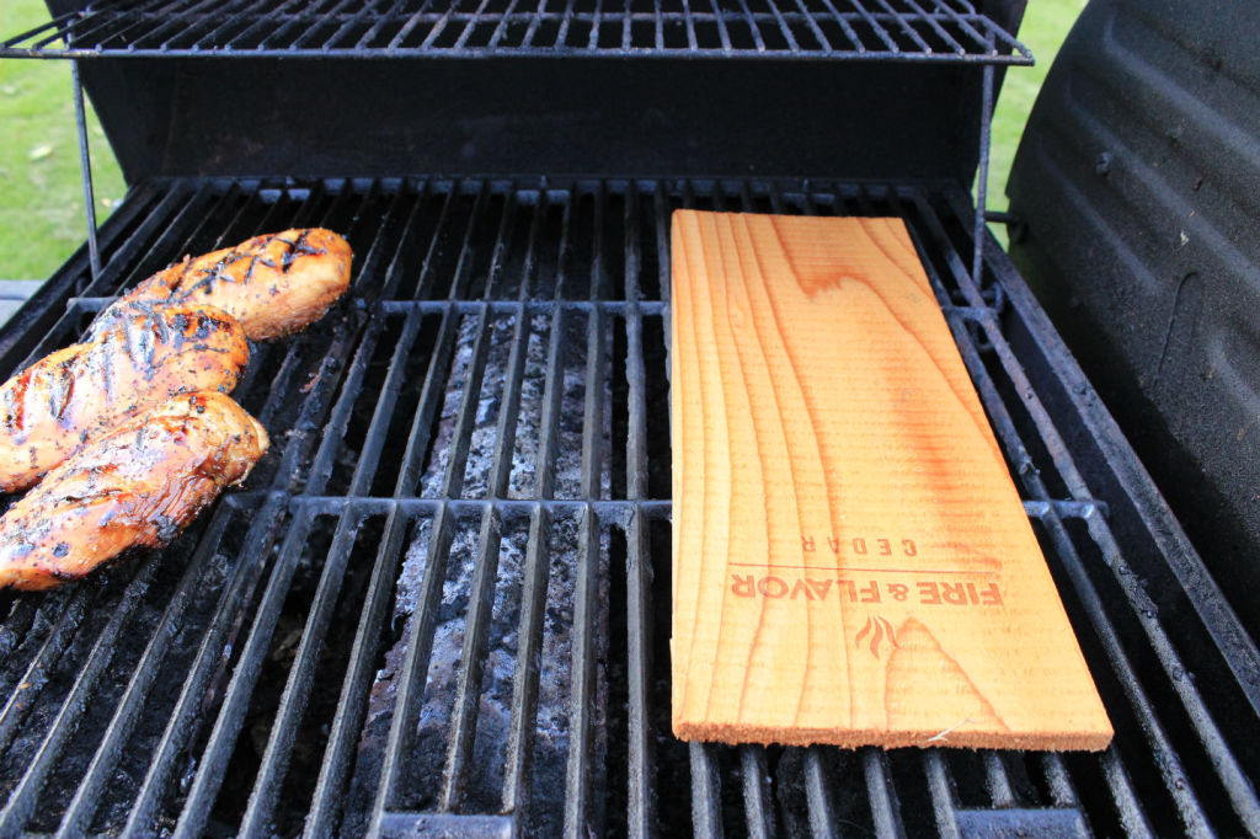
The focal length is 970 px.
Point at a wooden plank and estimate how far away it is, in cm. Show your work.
Location: (848, 509)
Edges: (735, 214), (939, 743)
Apparent span = √((939 - 735)² + (743 - 214)²) = 567 px
Physical span ≈ 25.7 cm
Distance = focal length · physical span / apparent span = 970 · 25.7 / 567 = 44.0 cm
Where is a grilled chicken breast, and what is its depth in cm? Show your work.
Location: (255, 281)
Edges: (99, 316), (348, 268)
Apparent span = √((348 - 99)² + (316 - 268)²) = 254 px
Physical span ≈ 14.4 cm
Distance = focal length · physical span / apparent span = 970 · 14.4 / 254 = 55.0 cm
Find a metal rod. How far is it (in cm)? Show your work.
Location: (86, 170)
Edges: (75, 59), (96, 276)
Apparent span = √((96 - 75)² + (276 - 59)²) = 218 px
Physical span ≈ 12.9 cm
Distance = focal length · physical span / apparent span = 970 · 12.9 / 218 = 57.4 cm
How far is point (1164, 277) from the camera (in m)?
0.52
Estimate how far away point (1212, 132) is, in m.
0.50
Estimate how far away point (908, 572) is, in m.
0.42
